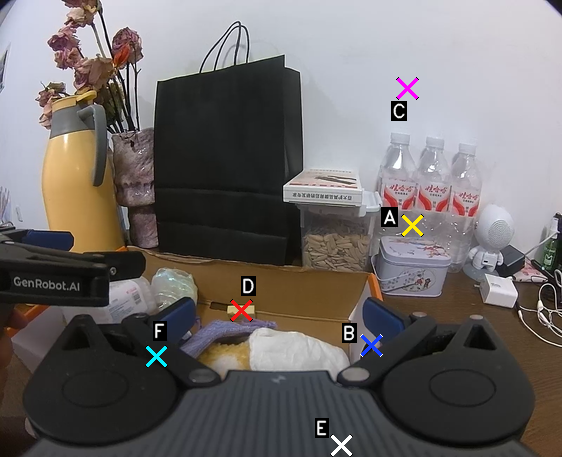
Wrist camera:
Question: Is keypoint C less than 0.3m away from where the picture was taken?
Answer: Nope

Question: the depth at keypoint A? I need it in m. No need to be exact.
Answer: 0.39

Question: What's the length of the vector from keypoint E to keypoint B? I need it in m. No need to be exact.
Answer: 0.18

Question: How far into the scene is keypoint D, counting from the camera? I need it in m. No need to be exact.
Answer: 0.29

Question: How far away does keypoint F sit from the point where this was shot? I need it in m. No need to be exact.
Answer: 0.06

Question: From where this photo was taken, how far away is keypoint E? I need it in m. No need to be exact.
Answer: 0.03

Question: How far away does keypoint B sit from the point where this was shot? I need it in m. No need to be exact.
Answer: 0.19

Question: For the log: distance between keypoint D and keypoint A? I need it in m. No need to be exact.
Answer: 0.30

